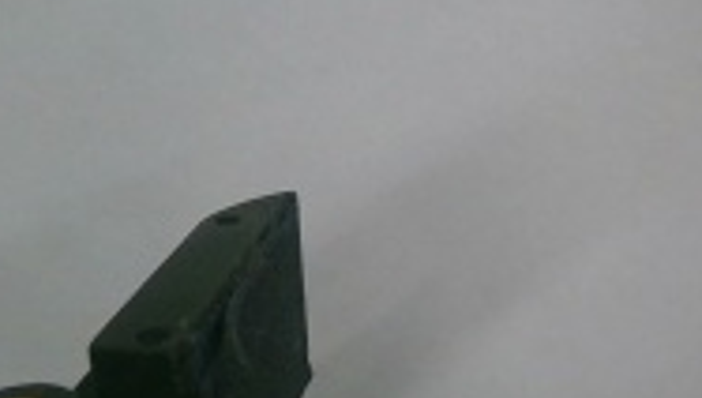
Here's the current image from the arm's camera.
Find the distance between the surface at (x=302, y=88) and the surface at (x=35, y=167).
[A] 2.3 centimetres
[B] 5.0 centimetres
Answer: [B] 5.0 centimetres
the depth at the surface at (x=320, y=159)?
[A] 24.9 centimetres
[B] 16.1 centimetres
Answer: [B] 16.1 centimetres
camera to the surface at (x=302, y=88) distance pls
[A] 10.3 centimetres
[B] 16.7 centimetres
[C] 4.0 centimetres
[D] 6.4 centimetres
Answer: [B] 16.7 centimetres
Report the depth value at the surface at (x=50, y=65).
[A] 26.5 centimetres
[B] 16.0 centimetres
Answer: [B] 16.0 centimetres
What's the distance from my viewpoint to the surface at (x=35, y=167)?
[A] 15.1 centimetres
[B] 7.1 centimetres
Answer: [A] 15.1 centimetres
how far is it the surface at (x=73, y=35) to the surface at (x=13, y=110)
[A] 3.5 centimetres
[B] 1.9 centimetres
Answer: [B] 1.9 centimetres
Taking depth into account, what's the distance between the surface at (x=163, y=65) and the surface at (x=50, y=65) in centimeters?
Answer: 1.9 centimetres
